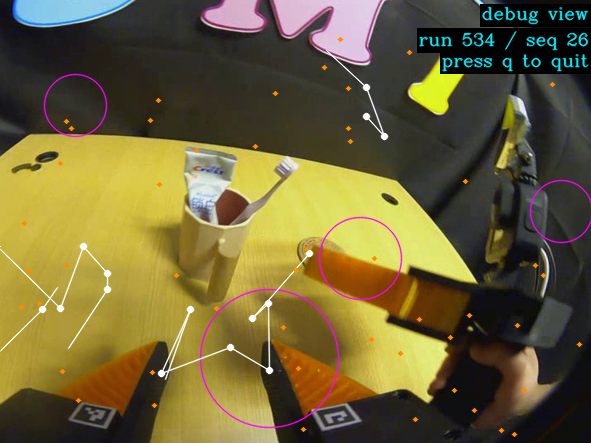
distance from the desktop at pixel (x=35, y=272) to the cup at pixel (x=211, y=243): 0.224 m.
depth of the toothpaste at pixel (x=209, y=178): 0.248 m.
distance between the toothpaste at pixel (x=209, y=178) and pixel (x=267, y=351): 0.189 m.
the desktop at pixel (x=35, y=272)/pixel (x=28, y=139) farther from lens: Pixel (x=28, y=139).
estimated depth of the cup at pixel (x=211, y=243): 0.258 m.
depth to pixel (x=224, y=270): 0.225 m.
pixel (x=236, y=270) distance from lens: 0.333 m.
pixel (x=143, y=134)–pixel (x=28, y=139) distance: 0.318 m.
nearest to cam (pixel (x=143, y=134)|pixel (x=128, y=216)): Pixel (x=128, y=216).
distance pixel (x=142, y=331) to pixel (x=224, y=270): 0.117 m.
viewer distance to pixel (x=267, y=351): 0.134 m.
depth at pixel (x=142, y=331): 0.214 m.
